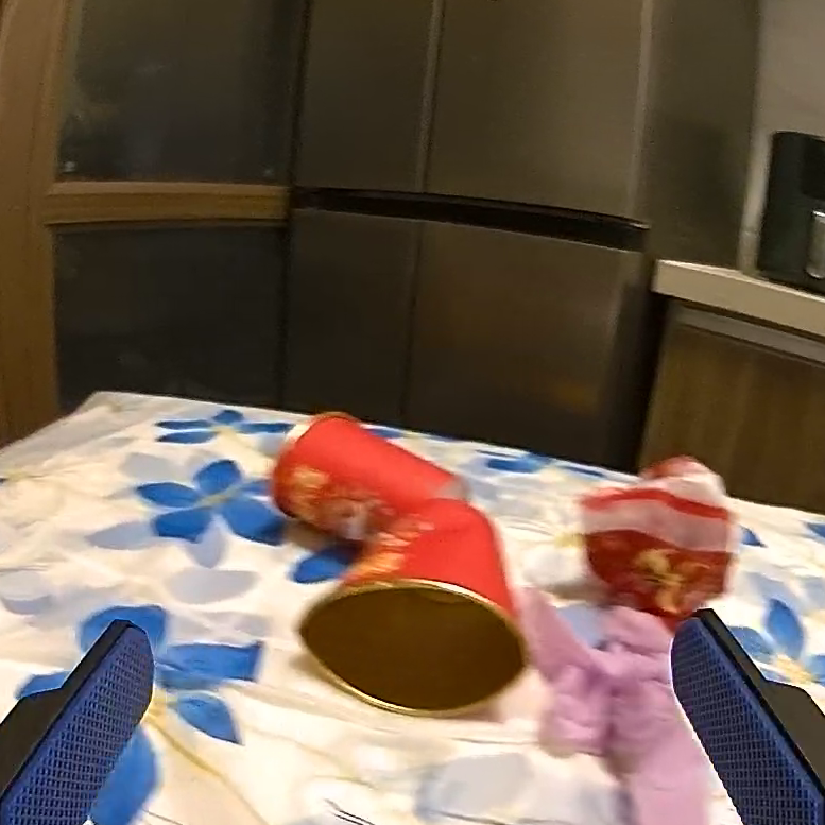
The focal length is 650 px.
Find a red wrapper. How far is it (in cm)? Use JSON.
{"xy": [665, 534], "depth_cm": 27.8}
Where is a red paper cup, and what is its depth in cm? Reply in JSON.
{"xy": [341, 477], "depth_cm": 32.0}
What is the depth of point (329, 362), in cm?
124.0
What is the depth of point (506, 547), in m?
0.358
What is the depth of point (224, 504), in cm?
36.6
